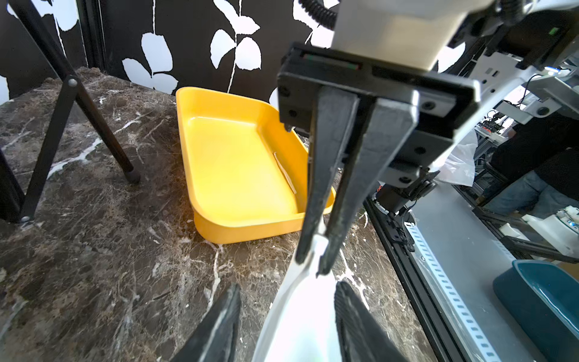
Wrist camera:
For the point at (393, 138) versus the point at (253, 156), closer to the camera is the point at (393, 138).
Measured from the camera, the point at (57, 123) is 204 mm away.
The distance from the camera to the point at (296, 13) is 525 mm.
